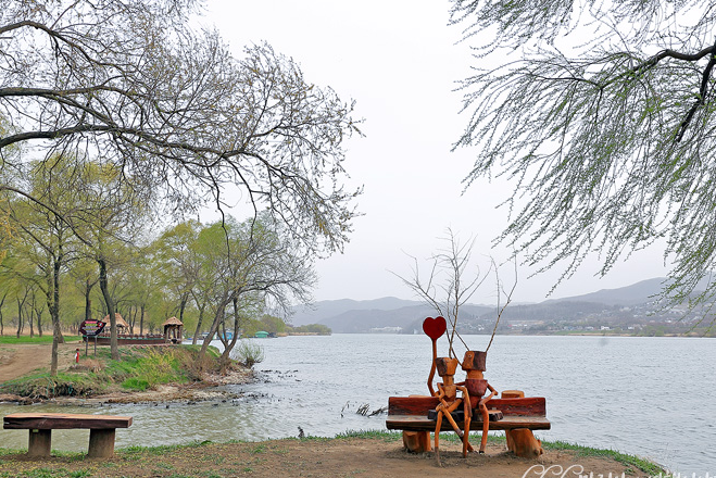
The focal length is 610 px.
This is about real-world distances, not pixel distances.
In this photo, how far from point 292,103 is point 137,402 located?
20263 mm

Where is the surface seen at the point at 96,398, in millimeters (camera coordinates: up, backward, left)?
(-6206, -23531, 10216)

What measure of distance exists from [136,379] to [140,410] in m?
6.10

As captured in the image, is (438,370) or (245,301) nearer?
(438,370)

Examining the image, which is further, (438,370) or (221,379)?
(221,379)

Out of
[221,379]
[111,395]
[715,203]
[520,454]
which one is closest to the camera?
[715,203]

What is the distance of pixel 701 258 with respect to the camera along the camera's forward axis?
4.91 m

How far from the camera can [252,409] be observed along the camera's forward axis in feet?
79.1

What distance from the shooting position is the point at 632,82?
202 inches

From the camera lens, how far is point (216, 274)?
34329 millimetres

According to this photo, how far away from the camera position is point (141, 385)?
27.5 meters

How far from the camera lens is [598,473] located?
7.69 m

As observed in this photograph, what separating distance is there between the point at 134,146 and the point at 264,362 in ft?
187

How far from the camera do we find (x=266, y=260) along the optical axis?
2905 cm

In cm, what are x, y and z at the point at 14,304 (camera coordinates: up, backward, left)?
(-544, -4984, 2846)

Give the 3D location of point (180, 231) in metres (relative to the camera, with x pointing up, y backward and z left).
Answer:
(0.42, -36.21, 10.60)

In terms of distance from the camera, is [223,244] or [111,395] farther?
[223,244]

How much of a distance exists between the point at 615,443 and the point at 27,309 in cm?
5498

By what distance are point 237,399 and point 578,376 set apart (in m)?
32.8

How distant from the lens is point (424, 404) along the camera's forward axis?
8682mm

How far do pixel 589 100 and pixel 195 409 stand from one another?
2141cm

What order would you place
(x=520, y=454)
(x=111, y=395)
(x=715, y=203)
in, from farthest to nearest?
(x=111, y=395) → (x=520, y=454) → (x=715, y=203)

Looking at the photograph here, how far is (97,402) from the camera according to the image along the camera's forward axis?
22.6m
